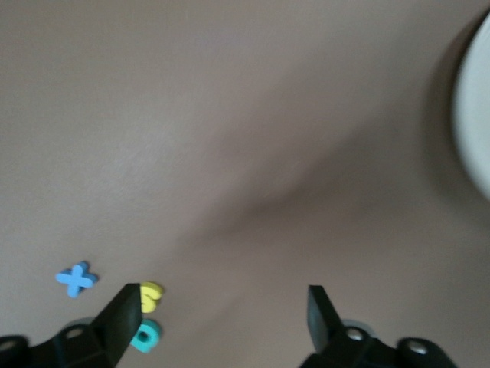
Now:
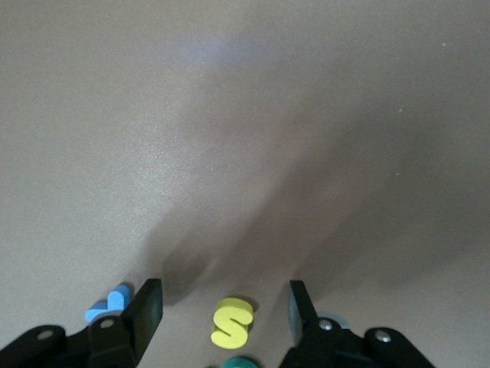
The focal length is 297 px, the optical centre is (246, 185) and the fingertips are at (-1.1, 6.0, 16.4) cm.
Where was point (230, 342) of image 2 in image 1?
[144, 308]
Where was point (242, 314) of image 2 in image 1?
[153, 292]
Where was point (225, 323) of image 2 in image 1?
[142, 296]
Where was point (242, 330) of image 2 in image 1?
[151, 302]
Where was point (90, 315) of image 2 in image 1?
[61, 278]
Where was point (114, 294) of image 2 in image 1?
[77, 267]
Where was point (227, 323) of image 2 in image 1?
[143, 296]
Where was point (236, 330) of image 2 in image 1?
[148, 301]
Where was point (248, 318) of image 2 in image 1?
[157, 295]
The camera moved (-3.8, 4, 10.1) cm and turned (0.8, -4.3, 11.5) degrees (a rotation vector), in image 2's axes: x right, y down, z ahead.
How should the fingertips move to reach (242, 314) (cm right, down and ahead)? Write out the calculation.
Match in image 1: (153, 292)
Lens distortion: small
Without the rotation = (153, 292) rotated by (-0.8, 4.3, -11.5) degrees = (199, 309)
Shift in x = 199 - 242 = -43 px
Pixels from centre = 199 - 246 = -47 px
Depth = (focal length * move right - pixels from centre * move ahead) / shift = (297 * (-3.8) - (-47) * 10.1) / (-43) = (-1128.6 - (-474.7)) / (-43) = -653.9 / (-43) = 15.2 cm
Right of the camera = (x - centre x) * depth / focal length = (242 - 246) * 15.2 / 297 = -0.2 cm
Down from the camera = (y - centre y) * depth / focal length = (314 - 185) * 15.2 / 297 = 6.6 cm
Offset = (right, down, depth) - fingertips = (-0.2, 6.6, 15.2) - (-1.1, 6.0, 16.4) = (0.9, 0.6, -1.2) cm
Between the fingers? yes
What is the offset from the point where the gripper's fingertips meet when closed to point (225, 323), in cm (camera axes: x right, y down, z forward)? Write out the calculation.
Match in image 1: (142, 296)
Lens distortion: small
Without the rotation = (142, 296) rotated by (-0.8, 4.3, -11.5) degrees = (190, 315)
Shift in x = 190 - 225 = -35 px
Pixels from centre = 190 - 246 = -56 px
Depth = (focal length * move right - pixels from centre * move ahead) / shift = (297 * (-3.8) - (-56) * 10.1) / (-35) = (-1128.6 - (-565.6)) / (-35) = -563 / (-35) = 16.1 cm
Right of the camera = (x - centre x) * depth / focal length = (225 - 246) * 16.1 / 297 = -1.1 cm
Down from the camera = (y - centre y) * depth / focal length = (323 - 185) * 16.1 / 297 = 7.5 cm
Offset = (right, down, depth) - fingertips = (-1.1, 7.5, 16.1) - (-1.1, 6.0, 16.4) = (0.0, 1.5, -0.3) cm
Between the fingers? maybe
